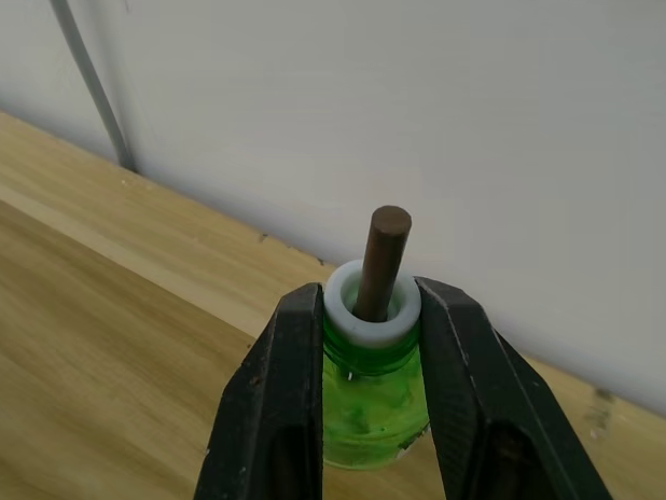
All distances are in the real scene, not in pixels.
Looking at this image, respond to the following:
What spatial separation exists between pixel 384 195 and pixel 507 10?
0.087 meters

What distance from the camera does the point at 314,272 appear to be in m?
0.213

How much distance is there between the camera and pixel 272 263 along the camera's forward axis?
215 millimetres

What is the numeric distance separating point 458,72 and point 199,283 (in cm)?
14.5

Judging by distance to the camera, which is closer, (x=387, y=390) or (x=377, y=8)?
(x=387, y=390)

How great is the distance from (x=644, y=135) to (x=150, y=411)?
0.196 m

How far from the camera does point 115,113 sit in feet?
0.738

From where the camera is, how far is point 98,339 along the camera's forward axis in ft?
0.585

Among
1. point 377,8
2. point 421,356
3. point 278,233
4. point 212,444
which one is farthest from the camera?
point 278,233

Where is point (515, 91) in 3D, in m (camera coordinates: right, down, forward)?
(0.060, -0.052, 0.136)

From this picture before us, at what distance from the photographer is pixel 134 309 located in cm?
19.0

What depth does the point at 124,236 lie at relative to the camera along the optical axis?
0.212 metres

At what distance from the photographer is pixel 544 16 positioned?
0.389 ft

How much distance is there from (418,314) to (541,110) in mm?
92

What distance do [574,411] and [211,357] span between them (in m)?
0.155

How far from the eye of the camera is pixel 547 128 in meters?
0.139

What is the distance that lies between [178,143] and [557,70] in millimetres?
177

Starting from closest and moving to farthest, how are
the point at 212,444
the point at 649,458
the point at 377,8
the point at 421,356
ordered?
the point at 212,444 → the point at 421,356 → the point at 377,8 → the point at 649,458

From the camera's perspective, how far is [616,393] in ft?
0.624

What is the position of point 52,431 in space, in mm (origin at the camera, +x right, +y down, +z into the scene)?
(-103, 67, 153)

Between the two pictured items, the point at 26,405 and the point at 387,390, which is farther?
the point at 26,405

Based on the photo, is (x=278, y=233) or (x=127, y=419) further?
(x=278, y=233)

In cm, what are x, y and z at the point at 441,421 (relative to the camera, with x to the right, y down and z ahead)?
(2.0, 3.2, 7.7)
